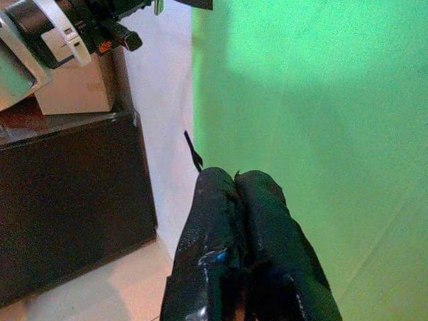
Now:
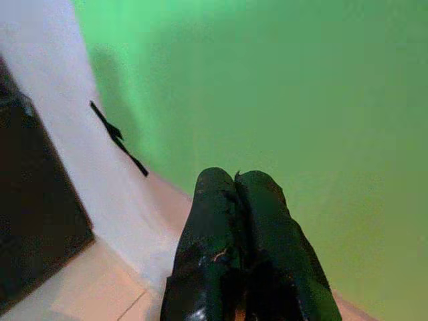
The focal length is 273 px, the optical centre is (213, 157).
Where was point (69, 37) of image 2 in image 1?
[182, 81]
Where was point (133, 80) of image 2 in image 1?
[222, 126]
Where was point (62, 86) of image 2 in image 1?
[166, 113]
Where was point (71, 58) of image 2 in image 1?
[179, 96]
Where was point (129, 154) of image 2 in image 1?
hidden
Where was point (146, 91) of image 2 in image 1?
[230, 137]
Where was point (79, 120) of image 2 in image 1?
[171, 141]
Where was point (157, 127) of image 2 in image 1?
[232, 166]
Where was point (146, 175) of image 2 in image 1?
hidden
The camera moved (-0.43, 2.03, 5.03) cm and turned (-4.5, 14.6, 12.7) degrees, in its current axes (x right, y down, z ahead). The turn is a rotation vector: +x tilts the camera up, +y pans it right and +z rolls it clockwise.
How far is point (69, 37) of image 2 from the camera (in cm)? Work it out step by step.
Same point in image 1: (182, 81)
Lens distortion: small
With the camera's turn undone = (182, 81) rotated by (4.5, -14.6, -12.7) degrees = (86, 69)
Disparity in y = 69 - 37 = 32 px
Pixels from centre = 69 - 157 = -88 px
Depth = (focal length × move down - pixels from centre × move ahead) / disparity = (273 × 2.03 - (-88) × 5.03) / 32 = (554.19 - (-442.64)) / 32 = 996.83 / 32 = 31.2 cm
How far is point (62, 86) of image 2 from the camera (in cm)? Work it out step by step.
Same point in image 1: (166, 113)
Lens distortion: small
With the camera's turn undone = (166, 113) rotated by (4.5, -14.6, -12.7) degrees = (76, 107)
Disparity in y = 107 - 86 = 21 px
Pixels from centre = 107 - 157 = -50 px
Depth = (focal length × move down - pixels from centre × move ahead) / disparity = (273 × 2.03 - (-50) × 5.03) / 21 = (554.19 - (-251.5)) / 21 = 805.69 / 21 = 38.4 cm
